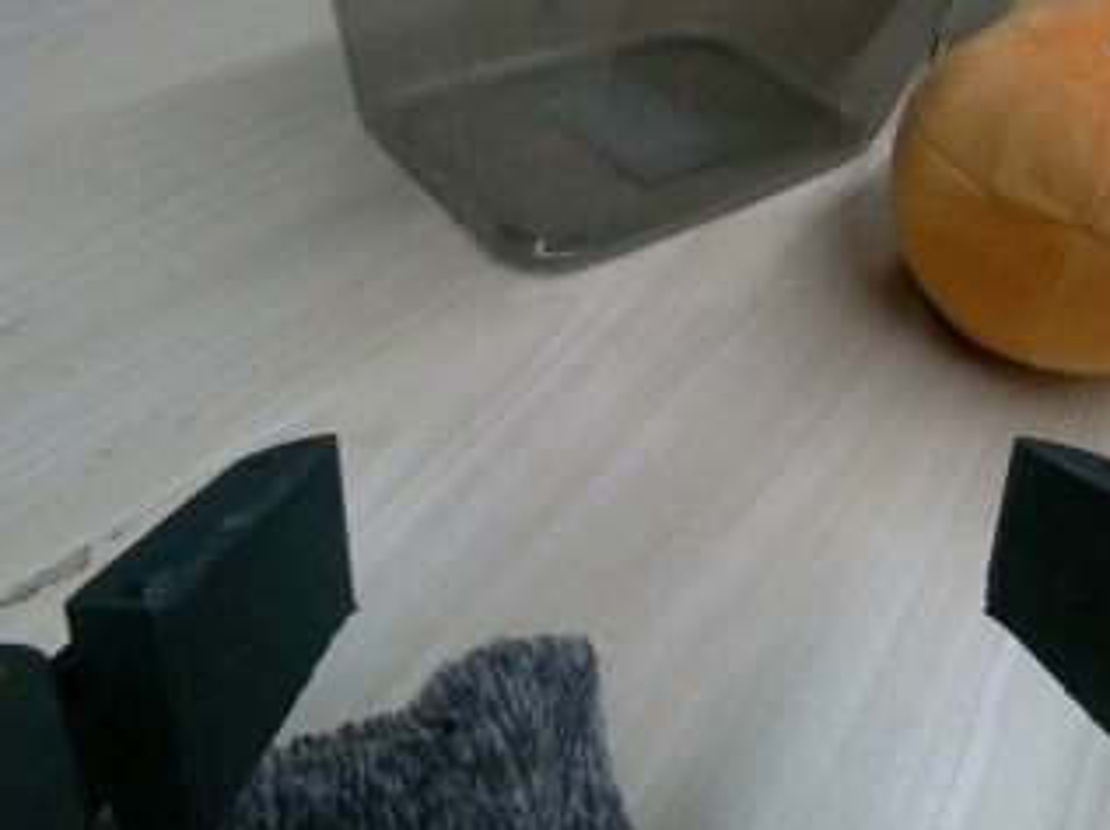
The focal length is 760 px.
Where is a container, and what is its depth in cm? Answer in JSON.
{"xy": [593, 120], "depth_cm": 21.0}
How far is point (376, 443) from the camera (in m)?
0.200
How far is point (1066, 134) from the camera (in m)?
0.181
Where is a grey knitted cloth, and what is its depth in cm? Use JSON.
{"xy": [474, 765], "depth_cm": 12.5}
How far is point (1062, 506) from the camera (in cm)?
8.7
